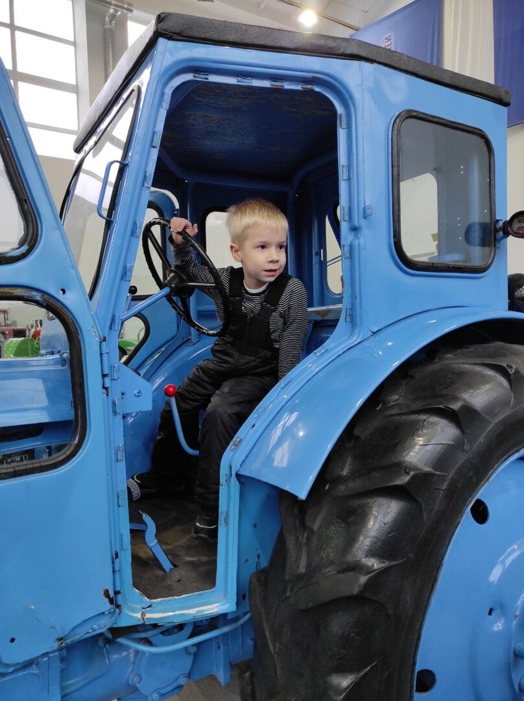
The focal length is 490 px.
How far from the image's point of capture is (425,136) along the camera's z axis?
1447 millimetres

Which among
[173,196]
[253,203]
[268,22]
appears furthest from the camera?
[268,22]

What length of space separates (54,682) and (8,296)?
2.84ft

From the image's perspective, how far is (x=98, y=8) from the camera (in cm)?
832

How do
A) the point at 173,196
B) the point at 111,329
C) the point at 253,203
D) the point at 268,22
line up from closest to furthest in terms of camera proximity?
the point at 111,329
the point at 253,203
the point at 173,196
the point at 268,22

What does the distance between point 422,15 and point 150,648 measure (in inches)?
265

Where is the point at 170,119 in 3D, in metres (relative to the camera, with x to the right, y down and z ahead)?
(-0.33, -0.85, 1.79)

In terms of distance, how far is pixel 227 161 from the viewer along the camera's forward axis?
2320 millimetres

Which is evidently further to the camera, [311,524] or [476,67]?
[476,67]

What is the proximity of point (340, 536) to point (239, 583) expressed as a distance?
0.40m

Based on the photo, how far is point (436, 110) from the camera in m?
1.44

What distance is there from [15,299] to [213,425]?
74 centimetres

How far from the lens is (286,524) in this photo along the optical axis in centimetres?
117

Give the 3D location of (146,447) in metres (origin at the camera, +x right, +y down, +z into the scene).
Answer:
(-0.52, 0.44, 2.22)

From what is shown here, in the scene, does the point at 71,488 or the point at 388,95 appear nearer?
the point at 71,488

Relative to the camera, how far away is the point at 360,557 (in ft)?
3.34

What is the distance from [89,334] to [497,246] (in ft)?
4.25

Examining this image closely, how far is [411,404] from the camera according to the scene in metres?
1.17

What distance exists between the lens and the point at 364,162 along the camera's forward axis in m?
1.30

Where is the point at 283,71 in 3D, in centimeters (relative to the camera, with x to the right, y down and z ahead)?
(6, -71, 125)

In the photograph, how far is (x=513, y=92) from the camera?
5250 millimetres

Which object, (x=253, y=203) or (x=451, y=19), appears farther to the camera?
(x=451, y=19)

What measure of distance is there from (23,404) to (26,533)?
0.27 metres
